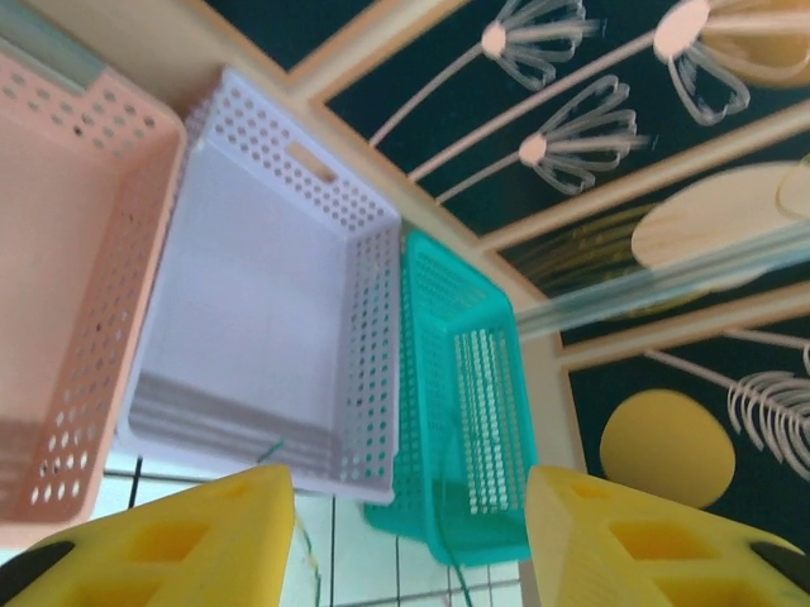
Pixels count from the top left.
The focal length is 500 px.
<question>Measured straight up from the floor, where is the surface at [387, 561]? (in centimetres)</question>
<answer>0.0 cm</answer>
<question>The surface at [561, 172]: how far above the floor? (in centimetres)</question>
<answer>25.0 cm</answer>
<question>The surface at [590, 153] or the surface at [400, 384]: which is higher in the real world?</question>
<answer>the surface at [590, 153]</answer>
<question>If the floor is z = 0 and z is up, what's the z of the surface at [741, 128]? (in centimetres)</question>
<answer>43.0 cm</answer>
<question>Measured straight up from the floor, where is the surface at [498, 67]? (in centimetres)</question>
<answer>25.9 cm</answer>
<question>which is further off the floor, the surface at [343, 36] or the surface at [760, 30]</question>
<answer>the surface at [760, 30]</answer>
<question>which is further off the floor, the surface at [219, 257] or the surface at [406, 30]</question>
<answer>the surface at [406, 30]</answer>
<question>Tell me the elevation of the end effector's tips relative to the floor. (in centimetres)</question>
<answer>31.6 cm</answer>
